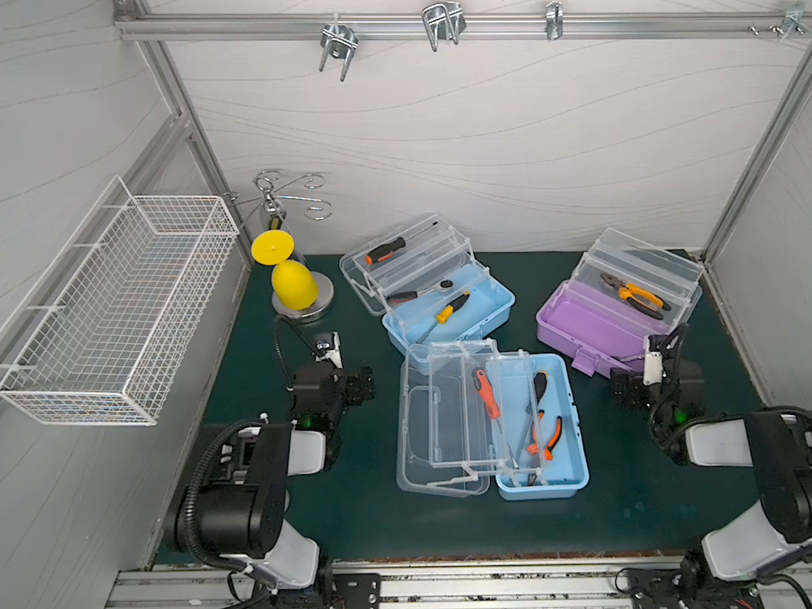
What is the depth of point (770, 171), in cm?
105.0
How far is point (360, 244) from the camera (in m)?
1.08
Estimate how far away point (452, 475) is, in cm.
77.6
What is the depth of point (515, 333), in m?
1.08
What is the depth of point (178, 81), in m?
0.90
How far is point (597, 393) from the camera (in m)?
1.01
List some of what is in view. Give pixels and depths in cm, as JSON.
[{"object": "yellow cone on metal stand", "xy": [300, 294], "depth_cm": 97.1}, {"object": "white wire basket", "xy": [118, 327], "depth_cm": 70.0}, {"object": "wire hook rack", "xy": [269, 200], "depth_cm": 91.7}, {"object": "aluminium crossbar rail", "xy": [127, 24], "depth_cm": 77.8}, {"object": "orange black pliers", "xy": [640, 299], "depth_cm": 105.8}, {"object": "right metal bracket hook", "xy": [795, 20], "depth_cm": 78.5}]
